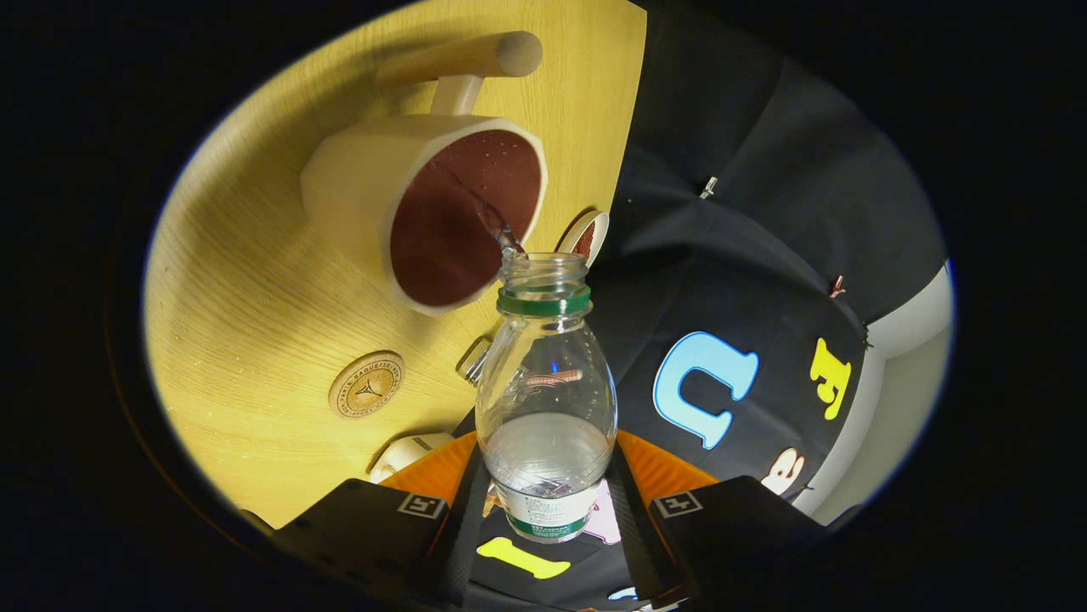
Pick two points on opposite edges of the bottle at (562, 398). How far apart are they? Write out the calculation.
Actual size ~ 5.4 cm
Endpoints: (476, 398), (615, 398)
Apparent size = 615 - 476 = 139 px
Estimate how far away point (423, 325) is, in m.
0.282
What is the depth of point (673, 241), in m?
0.865
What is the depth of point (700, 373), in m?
0.673
